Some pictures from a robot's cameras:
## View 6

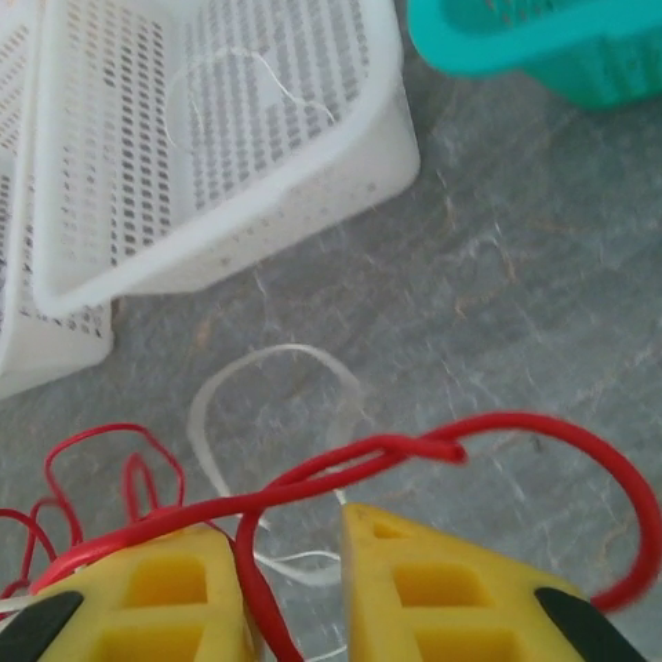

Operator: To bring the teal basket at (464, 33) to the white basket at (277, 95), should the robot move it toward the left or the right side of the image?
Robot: left
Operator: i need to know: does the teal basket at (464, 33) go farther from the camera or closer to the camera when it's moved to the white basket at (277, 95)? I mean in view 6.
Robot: farther
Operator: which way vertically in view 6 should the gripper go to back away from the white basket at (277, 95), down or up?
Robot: down
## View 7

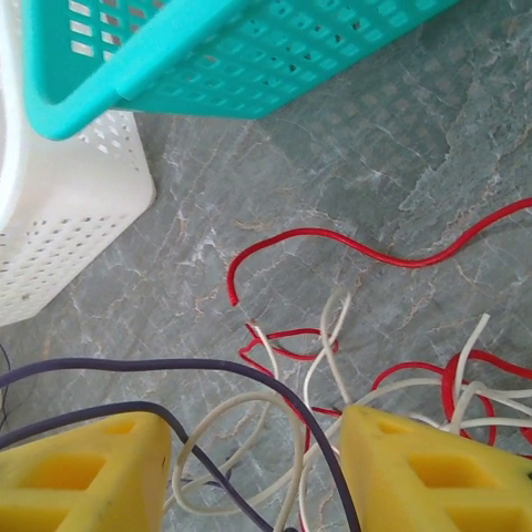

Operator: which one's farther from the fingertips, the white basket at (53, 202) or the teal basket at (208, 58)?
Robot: the white basket
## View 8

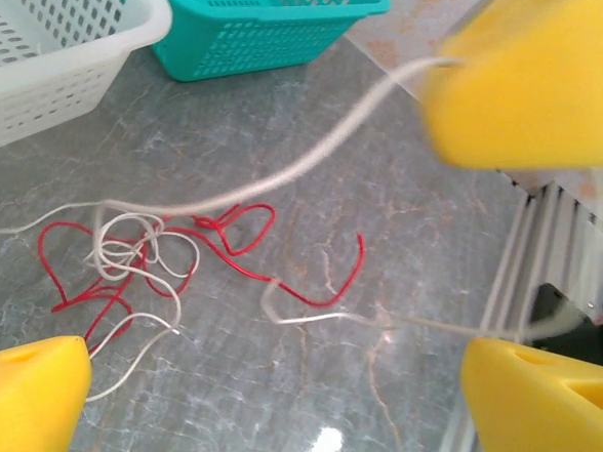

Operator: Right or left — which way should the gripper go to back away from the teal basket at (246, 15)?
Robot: right
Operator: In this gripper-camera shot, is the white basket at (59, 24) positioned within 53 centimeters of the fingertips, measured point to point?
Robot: yes
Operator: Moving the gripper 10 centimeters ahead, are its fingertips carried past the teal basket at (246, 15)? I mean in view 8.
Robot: no
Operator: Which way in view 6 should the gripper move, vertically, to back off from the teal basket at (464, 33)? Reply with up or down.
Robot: down
